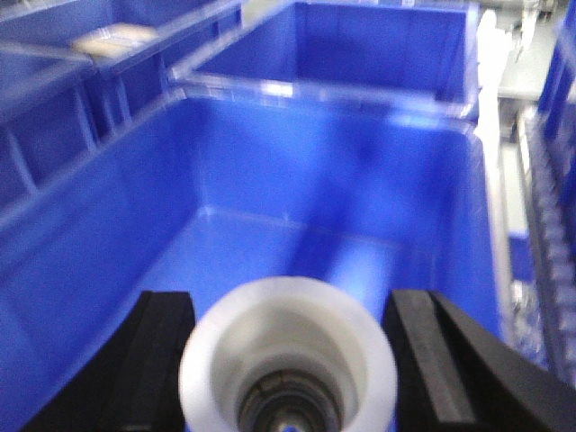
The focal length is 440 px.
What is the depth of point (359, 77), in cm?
87.0
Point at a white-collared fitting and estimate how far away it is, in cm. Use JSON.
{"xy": [288, 361], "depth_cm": 11.4}
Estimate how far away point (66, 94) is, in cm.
50.9
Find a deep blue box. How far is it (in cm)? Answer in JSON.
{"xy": [107, 234], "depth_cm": 38.8}
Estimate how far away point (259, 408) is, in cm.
11.0
